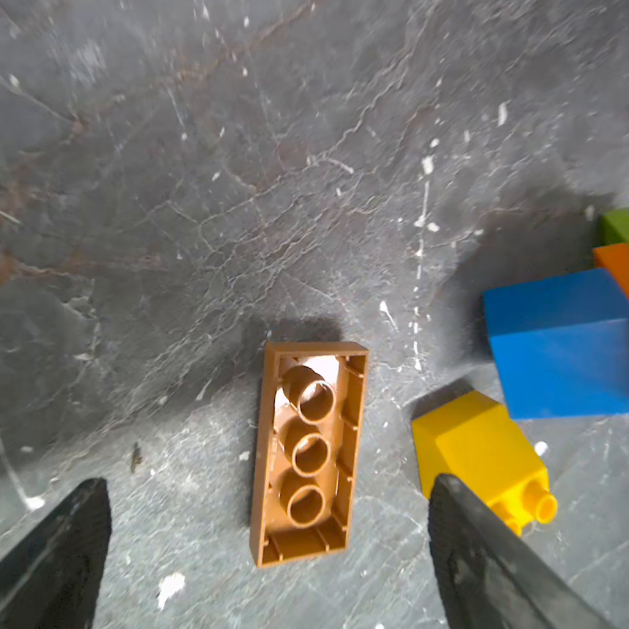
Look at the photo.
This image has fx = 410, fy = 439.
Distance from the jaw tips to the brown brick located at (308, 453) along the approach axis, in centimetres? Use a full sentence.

In the gripper's forward direction, the gap from the tips to the brown brick located at (308, 453) measures 2.9 cm.

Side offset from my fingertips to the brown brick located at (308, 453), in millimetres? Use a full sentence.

Taken left-right from the claw, the brown brick located at (308, 453) is located 13 mm right.

